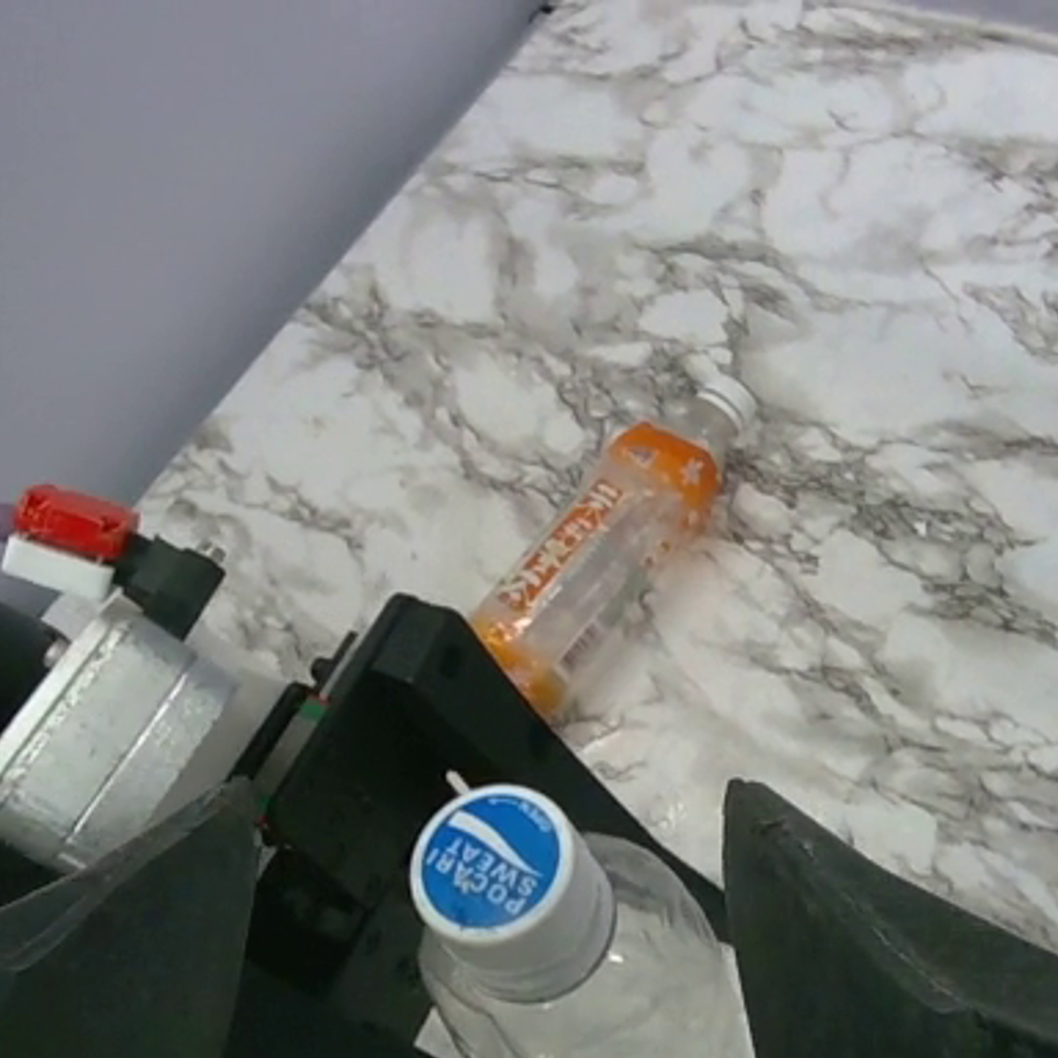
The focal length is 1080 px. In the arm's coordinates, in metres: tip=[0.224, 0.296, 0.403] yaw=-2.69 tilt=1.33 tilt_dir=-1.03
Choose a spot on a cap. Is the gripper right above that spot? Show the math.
Cap: at (508, 883)
Spot straight below the gripper: (559, 870)
Gap right in the picture ≈ -0.008 m
Gap up in the picture ≈ -0.001 m
Picture right, in the arm's axes = (cos(yaw), sin(yaw)) = (cos(-2.69), sin(-2.69)) = (-0.900, -0.436)
Picture up, in the arm's axes = (-sin(yaw), cos(yaw)) = (0.436, -0.900)
Move = gap right × picture right + gap up × picture up = -0.008 × (-0.900, -0.436) + (-0.001) × (0.436, -0.900) = (0.007, 0.004) m
Goal = tip + move = (0.224, 0.296) + (0.007, 0.004) = (0.231, 0.300) m
Length of the move = √(0.007² + 0.004²) = 0.008 m
Lined up (within 0.02 m)? 0.008 < 0.02, so yes
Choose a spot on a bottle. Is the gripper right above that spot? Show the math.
Bottle: at (568, 957)
Spot straight below the gripper: (559, 870)
Gap right in the picture ≈ -0.003 m
Gap up in the picture ≈ -0.012 m
Picture right, in the arm's axes = (cos(yaw), sin(yaw)) = (cos(-2.69), sin(-2.69)) = (-0.900, -0.436)
Picture up, in the arm's axes = (-sin(yaw), cos(yaw)) = (0.436, -0.900)
Move = gap right × picture right + gap up × picture up = -0.003 × (-0.900, -0.436) + (-0.012) × (0.436, -0.900) = (-0.003, 0.012) m
Goal = tip + move = (0.224, 0.296) + (-0.003, 0.012) = (0.221, 0.308) m
Length of the move = √((-0.003)² + 0.012²) = 0.012 m
Lined up (within 0.02 m)? 0.012 < 0.02, so yes
